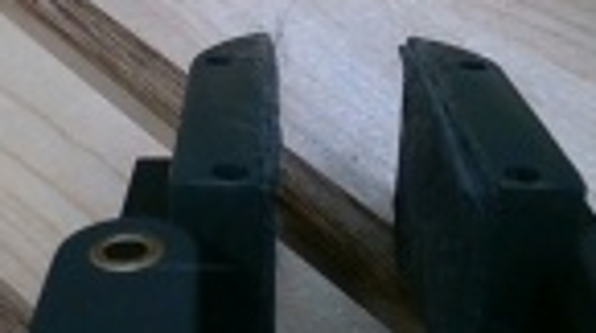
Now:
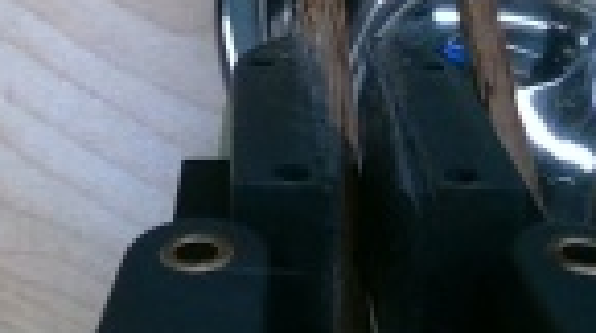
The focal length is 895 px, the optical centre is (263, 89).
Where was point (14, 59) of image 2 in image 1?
out of view
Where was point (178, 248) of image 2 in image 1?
on the gripper
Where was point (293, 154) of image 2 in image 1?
on the gripper
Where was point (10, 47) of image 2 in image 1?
out of view
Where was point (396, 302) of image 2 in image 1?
on the gripper
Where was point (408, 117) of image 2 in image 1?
on the gripper
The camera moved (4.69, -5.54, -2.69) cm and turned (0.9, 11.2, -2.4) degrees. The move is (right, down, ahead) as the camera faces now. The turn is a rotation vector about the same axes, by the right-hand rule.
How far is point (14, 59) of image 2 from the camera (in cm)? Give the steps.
In image 1: out of view, so can't triangulate
Depth by eye ~ 19.2 cm
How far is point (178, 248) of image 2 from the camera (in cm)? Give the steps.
In image 1: it moves with the camera, so can't triangulate
Depth by eye ~ 7.4 cm
